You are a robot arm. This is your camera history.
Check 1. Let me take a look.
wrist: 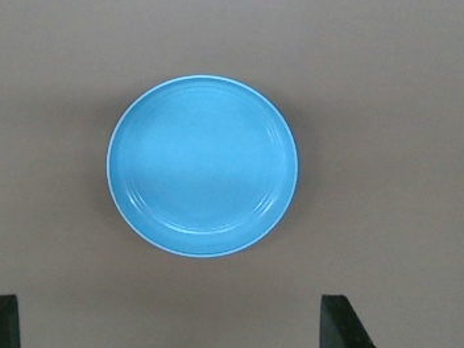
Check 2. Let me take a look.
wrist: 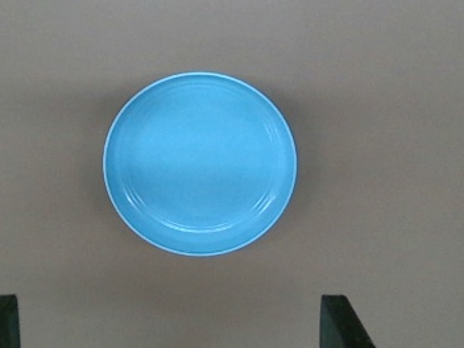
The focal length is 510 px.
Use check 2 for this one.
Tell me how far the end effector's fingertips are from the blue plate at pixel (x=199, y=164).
38.0 cm.
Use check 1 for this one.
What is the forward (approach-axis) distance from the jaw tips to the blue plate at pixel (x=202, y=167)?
38.6 cm.
